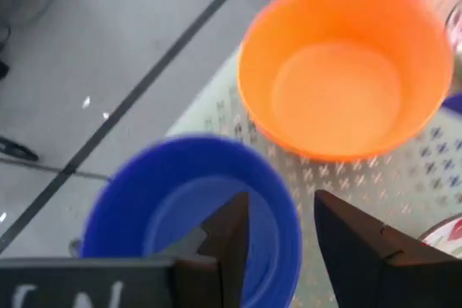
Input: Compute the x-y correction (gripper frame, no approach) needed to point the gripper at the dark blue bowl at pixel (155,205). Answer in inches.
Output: 3.1 left; 1.5 down
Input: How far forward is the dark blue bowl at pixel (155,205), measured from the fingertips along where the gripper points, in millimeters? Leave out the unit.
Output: 64
